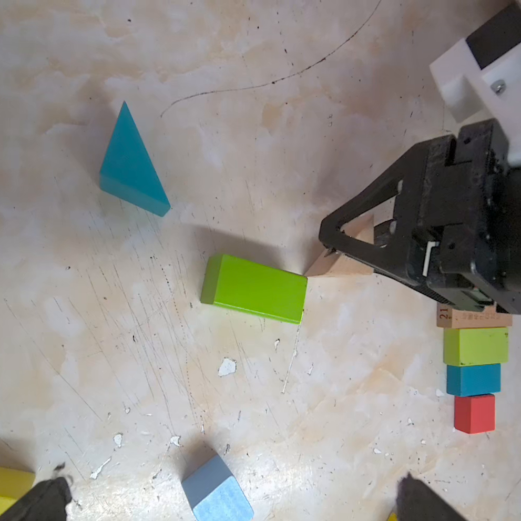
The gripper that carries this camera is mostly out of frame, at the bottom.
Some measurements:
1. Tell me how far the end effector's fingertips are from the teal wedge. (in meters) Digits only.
0.159
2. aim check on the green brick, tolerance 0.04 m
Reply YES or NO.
YES
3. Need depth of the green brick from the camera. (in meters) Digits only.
0.212
